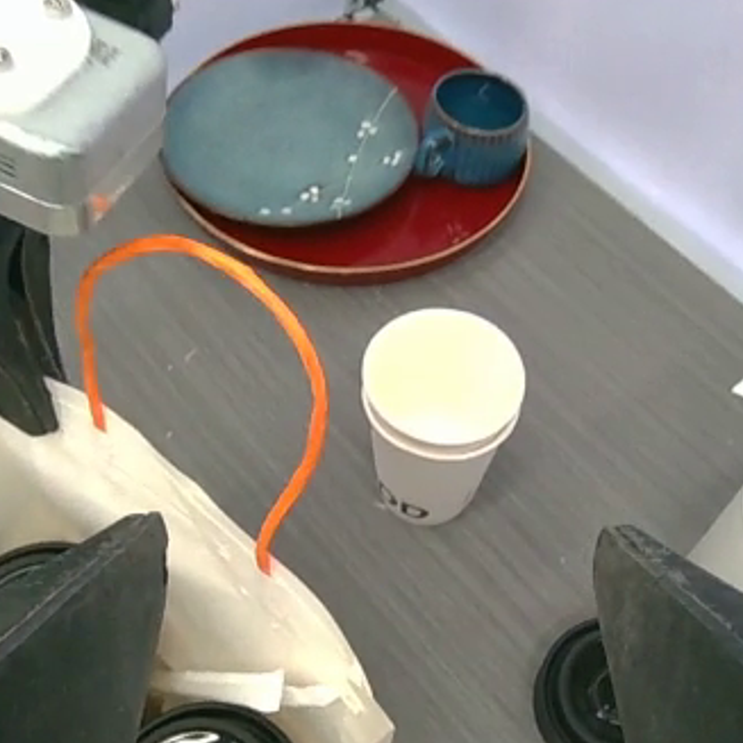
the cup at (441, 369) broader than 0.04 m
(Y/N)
Y
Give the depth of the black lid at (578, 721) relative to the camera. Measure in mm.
475 mm
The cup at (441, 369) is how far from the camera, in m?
0.483 m
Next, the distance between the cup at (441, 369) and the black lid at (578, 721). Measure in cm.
20.2 cm
